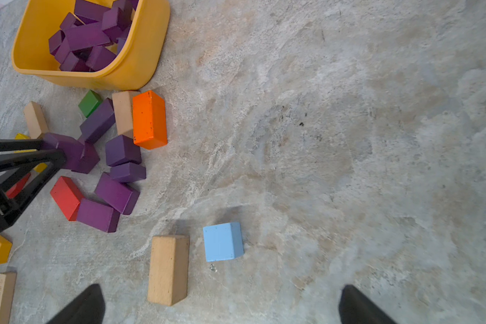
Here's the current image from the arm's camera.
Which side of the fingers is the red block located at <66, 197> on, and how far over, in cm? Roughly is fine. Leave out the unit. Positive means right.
-24

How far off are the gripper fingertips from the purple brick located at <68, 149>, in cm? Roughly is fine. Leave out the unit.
33

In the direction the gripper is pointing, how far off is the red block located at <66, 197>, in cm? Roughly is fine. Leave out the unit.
23

